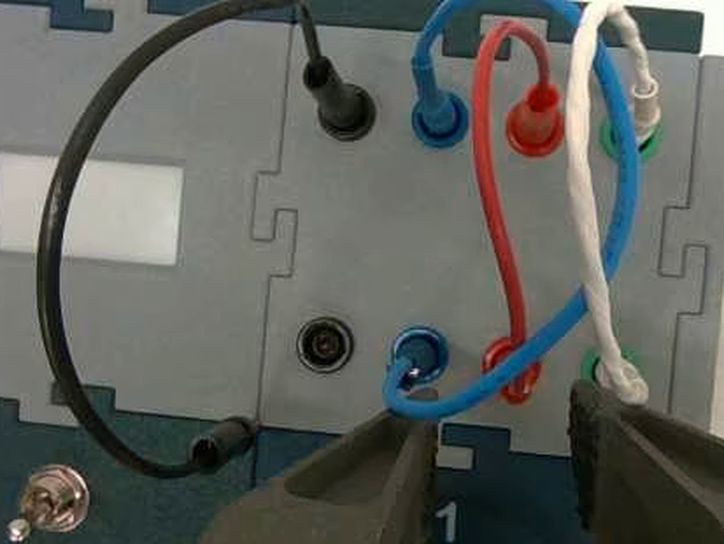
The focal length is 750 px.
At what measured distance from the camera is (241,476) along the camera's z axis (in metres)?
0.189

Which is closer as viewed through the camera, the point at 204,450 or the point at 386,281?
the point at 204,450

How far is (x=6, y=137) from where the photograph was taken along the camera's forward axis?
20.1cm

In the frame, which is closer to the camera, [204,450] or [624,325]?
[204,450]

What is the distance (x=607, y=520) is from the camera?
114 mm

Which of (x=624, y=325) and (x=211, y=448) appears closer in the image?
(x=211, y=448)

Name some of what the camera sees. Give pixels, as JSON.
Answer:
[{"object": "red wire", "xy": [496, 202]}]

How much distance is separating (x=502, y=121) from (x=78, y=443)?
13.3cm

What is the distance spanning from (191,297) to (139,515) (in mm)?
56

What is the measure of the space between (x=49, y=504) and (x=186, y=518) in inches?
1.36

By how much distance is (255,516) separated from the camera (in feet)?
0.276

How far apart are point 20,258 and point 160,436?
0.189 feet

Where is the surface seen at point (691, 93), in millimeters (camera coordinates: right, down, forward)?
(79, -43, 170)

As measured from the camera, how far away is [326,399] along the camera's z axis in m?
0.185

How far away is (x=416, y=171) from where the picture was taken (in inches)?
7.16

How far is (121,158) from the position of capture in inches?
7.70

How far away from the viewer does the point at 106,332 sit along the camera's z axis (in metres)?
0.196

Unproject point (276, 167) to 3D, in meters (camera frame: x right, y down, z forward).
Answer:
(-0.020, -0.026, 0.188)
